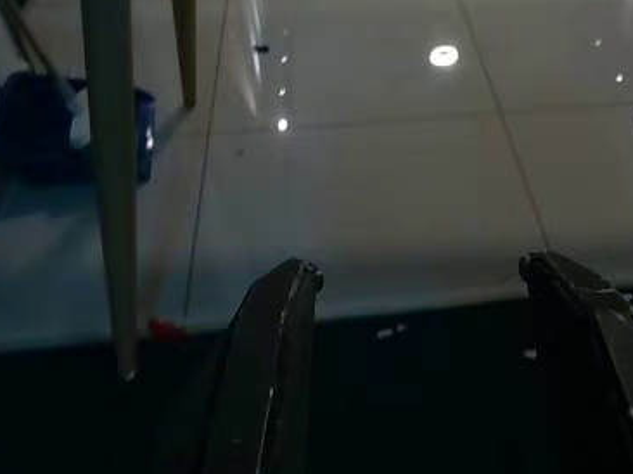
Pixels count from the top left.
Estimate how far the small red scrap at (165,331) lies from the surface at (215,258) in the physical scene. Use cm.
14.7 centimeters
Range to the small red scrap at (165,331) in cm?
106.0 centimeters
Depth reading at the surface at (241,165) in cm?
129.2 centimeters
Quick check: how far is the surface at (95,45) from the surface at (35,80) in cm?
67.5 centimeters
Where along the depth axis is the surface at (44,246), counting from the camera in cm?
120.2 centimeters
